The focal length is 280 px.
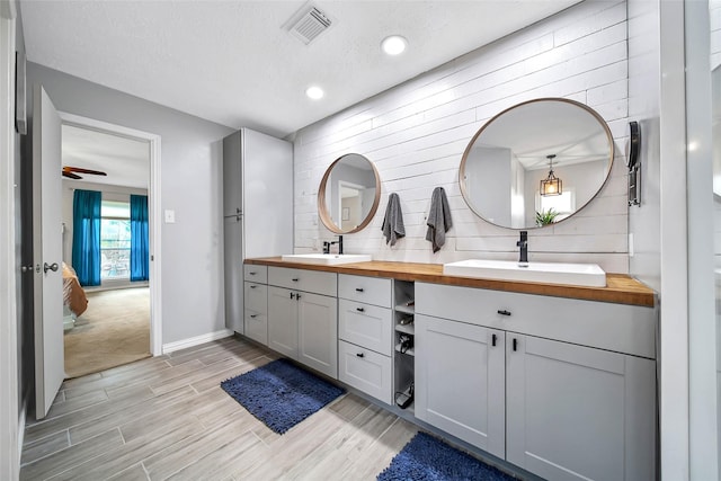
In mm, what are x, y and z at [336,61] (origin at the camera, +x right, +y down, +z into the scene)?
(-178, -1313, 2041)

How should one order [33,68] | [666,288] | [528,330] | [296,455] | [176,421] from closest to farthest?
[666,288], [528,330], [296,455], [176,421], [33,68]

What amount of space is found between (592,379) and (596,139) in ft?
4.07

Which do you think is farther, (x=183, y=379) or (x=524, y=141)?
(x=183, y=379)

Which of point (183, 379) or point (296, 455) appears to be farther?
point (183, 379)

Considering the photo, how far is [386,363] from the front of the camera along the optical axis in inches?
66.4

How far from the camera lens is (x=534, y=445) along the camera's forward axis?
3.83ft

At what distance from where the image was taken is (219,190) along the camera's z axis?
10.1 feet

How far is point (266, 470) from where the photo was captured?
4.29 feet

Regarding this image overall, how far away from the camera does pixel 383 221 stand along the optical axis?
2404 mm

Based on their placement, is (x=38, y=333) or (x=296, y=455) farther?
(x=38, y=333)

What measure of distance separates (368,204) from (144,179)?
5893 mm

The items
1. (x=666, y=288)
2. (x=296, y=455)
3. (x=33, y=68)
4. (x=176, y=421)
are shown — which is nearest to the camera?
(x=666, y=288)

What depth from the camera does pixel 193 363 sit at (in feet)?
8.00

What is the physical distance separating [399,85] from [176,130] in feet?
7.25

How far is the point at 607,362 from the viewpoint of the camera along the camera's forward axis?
1.02 m

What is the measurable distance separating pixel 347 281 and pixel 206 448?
116 cm

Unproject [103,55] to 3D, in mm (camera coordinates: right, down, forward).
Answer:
(-1822, -1308, 1971)

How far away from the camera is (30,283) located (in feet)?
6.26

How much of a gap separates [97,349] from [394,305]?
10.1ft

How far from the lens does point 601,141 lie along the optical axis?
4.92ft

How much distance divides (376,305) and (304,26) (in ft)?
5.78

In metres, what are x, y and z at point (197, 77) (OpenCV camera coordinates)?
(-1.30, -1.31, 2.22)
